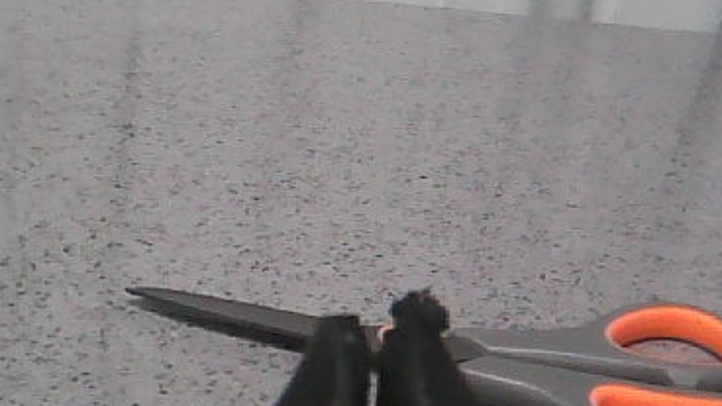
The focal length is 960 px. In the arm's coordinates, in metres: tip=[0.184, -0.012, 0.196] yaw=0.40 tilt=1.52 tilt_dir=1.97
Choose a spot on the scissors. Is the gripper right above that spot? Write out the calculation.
Scissors: pixel (587, 383)
Going straight down, the gripper lands: below the image
Gap right in the image ≈ 0.070 m
Gap up in the image ≈ 0.120 m
Image right, in the arm's axes = (cos(yaw), sin(yaw)) = (cos(0.40), sin(0.40)) = (0.921, 0.389)
Image up, in the arm's axes = (-sin(yaw), cos(yaw)) = (-0.389, 0.921)
Move = gap right · image right + gap up · image up = 0.070 · (0.921, 0.389) + 0.120 · (-0.389, 0.921) = (0.018, 0.138) m
New position = tip + move = (0.184, -0.012) + (0.018, 0.138) = (0.202, 0.126) m
Length of the move = √(0.018² + 0.138²) = 0.139 m
Lined up (within 0.02 m)? 0.139 ≥ 0.02, so no
